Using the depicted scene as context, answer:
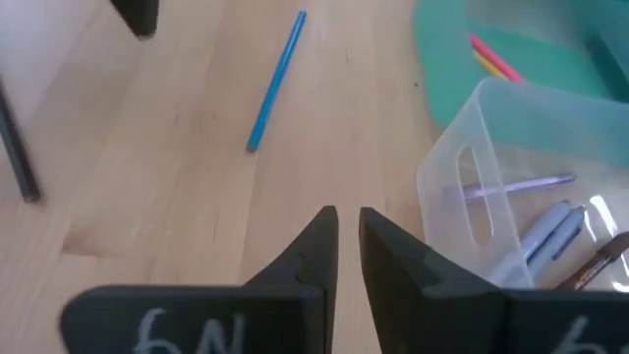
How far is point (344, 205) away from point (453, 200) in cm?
7.0

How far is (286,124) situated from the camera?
0.243 meters

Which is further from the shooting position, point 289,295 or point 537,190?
point 537,190

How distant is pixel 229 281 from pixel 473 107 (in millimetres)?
167

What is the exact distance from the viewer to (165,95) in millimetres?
228

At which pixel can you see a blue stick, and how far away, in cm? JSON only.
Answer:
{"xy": [275, 79], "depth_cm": 25.7}

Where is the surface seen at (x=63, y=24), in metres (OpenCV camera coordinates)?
(-0.186, -0.114, 0.236)

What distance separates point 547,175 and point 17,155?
37.9cm

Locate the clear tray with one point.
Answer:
[510, 196]

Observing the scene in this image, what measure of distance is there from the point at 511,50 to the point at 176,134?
0.360 metres

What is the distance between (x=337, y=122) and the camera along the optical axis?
255 millimetres

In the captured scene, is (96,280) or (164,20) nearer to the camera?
(96,280)

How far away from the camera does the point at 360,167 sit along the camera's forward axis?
24.0 centimetres

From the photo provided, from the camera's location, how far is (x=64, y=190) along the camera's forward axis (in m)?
0.182

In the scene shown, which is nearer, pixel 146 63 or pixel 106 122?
pixel 106 122

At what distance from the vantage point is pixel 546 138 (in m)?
0.258

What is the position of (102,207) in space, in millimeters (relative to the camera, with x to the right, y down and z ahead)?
(-121, 18, 182)

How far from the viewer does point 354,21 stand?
32.0 centimetres

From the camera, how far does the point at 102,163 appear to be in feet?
0.637
